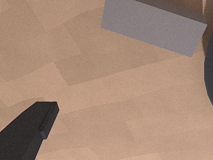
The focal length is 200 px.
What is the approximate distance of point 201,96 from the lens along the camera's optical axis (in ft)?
0.773

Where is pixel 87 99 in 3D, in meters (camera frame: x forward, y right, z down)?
(0.295, -0.026, 0.028)

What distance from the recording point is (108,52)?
0.795 feet

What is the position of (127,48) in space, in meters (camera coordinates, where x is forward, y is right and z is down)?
(0.231, 0.026, -0.038)

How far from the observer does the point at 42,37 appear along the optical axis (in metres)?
0.260

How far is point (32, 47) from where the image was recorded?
0.896ft

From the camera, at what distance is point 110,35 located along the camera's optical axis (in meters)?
0.229

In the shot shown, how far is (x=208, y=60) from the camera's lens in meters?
0.191

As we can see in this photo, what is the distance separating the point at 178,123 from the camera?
27.0cm

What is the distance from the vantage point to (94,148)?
355mm

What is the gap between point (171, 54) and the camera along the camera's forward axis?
0.716 feet
